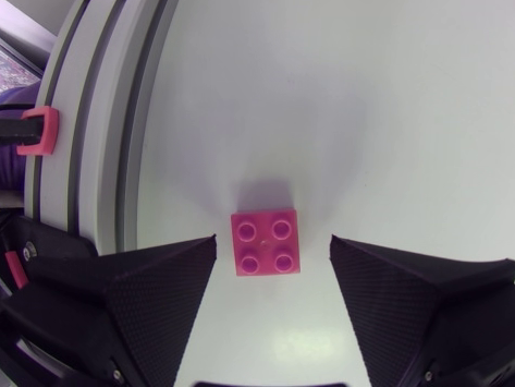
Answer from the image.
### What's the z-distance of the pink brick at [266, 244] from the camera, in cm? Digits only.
11.4

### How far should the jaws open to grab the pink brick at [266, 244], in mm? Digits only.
30

